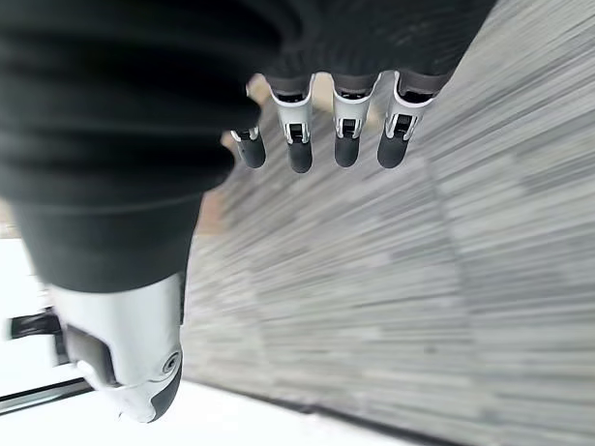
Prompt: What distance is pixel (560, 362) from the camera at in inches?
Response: 21 inches

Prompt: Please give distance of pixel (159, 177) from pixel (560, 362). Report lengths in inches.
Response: 28 inches

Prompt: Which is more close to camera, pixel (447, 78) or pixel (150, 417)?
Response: pixel (150, 417)

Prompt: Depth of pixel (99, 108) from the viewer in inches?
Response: 2 inches

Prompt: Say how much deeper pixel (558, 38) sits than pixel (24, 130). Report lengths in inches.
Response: 19 inches

